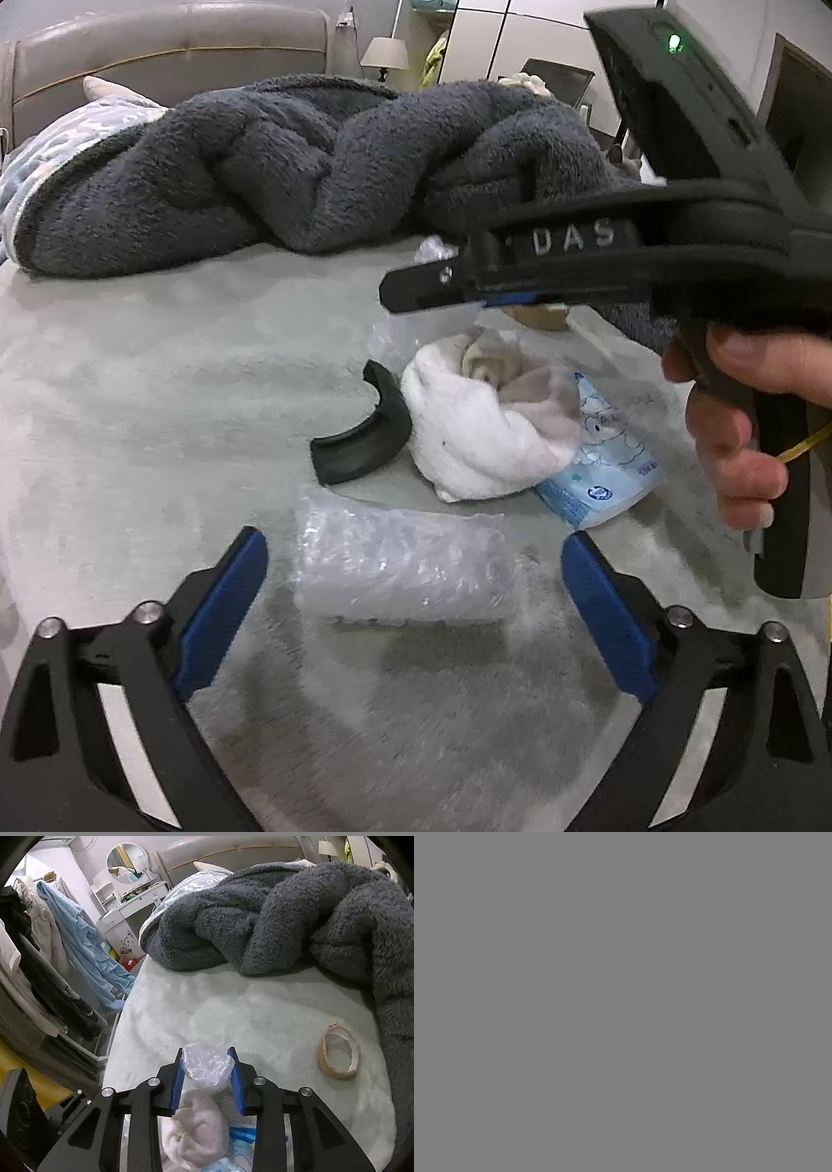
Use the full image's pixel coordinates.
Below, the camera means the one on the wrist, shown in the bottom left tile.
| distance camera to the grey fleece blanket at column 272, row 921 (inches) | 6.2 |
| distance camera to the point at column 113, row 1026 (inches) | 41.5 |
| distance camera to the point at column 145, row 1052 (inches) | 8.1 |
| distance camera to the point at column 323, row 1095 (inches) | 3.9 |
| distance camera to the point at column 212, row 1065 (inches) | 4.0 |
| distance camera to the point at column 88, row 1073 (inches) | 28.7 |
